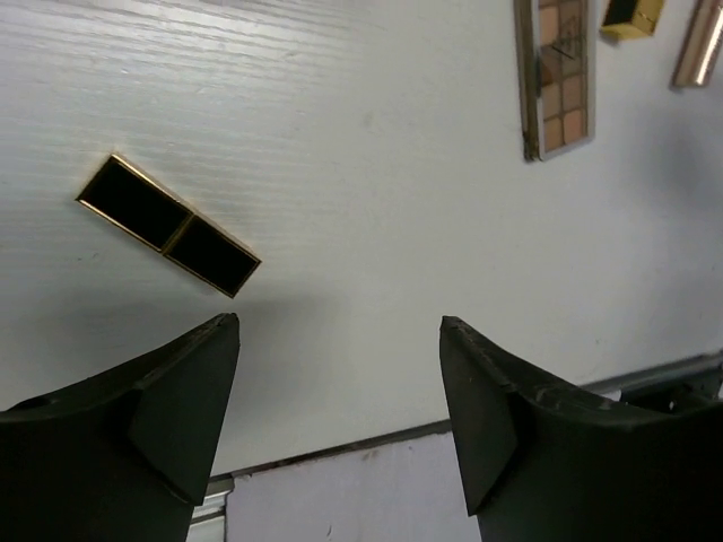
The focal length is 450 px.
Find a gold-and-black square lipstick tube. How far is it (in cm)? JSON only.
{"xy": [119, 192], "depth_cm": 16.9}
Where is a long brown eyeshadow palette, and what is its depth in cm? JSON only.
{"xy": [556, 34], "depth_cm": 25.9}
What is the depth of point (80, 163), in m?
0.178
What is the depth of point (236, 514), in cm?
26.5
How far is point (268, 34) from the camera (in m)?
0.194
